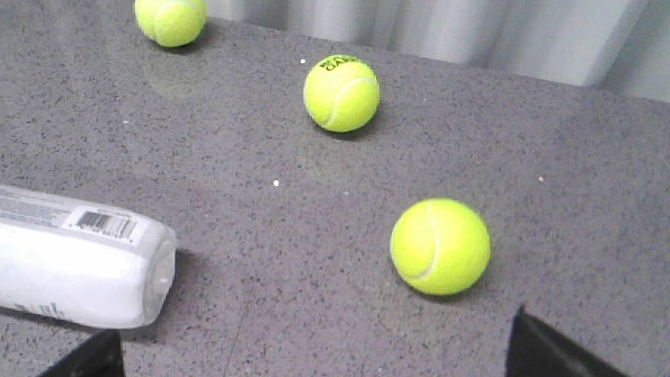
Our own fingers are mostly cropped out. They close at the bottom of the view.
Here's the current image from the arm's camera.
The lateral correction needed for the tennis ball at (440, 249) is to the right.
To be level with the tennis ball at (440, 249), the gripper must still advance 232 mm.
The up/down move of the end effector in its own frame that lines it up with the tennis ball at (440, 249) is 79 mm down.
